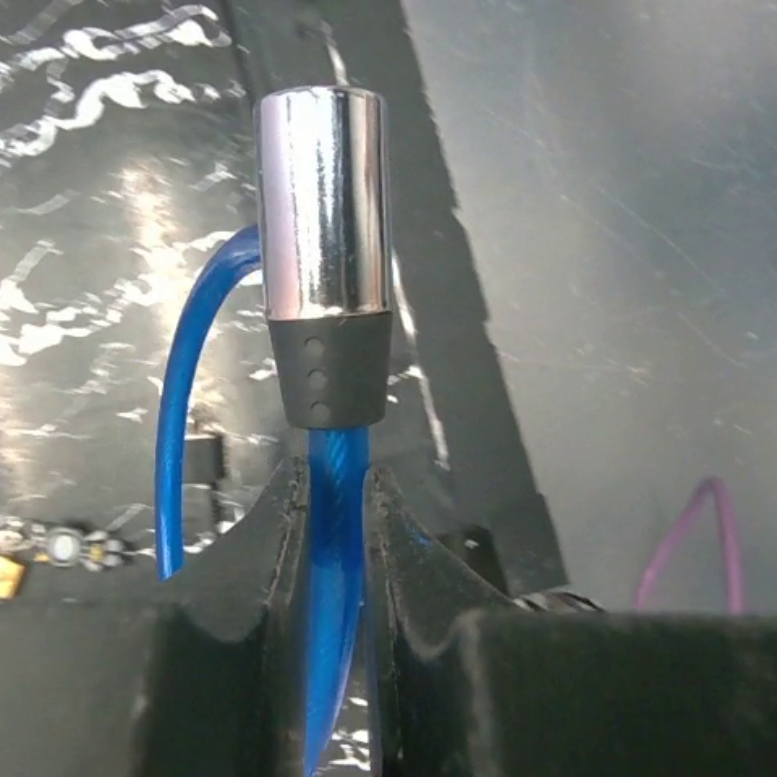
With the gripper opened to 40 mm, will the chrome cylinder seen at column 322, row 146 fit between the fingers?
Yes.

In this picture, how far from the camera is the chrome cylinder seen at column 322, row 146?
I'd say 11.7 cm.

